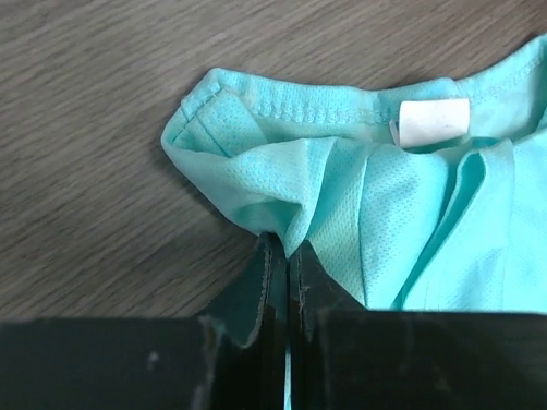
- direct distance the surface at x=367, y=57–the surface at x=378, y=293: 0.09 meters
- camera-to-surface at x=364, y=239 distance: 0.14 meters
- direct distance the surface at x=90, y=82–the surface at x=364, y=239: 0.10 meters
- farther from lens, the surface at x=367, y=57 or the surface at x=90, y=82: the surface at x=367, y=57
